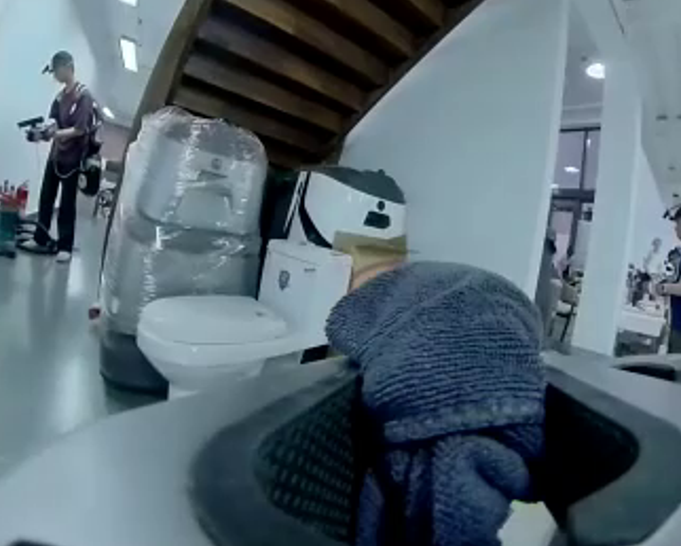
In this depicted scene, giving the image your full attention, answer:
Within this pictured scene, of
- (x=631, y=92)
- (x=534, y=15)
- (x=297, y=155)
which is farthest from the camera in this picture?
(x=297, y=155)

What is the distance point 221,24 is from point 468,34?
4.764 ft

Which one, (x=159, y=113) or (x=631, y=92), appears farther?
(x=631, y=92)

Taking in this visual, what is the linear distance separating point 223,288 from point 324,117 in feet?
4.888

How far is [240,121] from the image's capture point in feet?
6.965

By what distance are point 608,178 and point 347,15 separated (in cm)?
186.3

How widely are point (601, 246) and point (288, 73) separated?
87.85 inches

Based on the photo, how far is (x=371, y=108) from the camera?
2.017 meters

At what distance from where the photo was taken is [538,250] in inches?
46.23

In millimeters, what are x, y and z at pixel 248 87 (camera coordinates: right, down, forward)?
(-655, -1142, 1897)

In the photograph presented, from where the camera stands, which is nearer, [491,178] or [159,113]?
[159,113]

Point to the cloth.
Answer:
(434, 403)

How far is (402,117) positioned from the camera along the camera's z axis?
6.077ft

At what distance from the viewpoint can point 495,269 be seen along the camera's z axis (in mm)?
1290

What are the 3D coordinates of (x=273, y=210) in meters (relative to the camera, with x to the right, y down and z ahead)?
(-0.379, -0.338, 1.826)

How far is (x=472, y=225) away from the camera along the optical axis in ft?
4.569

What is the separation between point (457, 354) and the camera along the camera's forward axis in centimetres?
7.4

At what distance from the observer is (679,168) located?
2662 mm
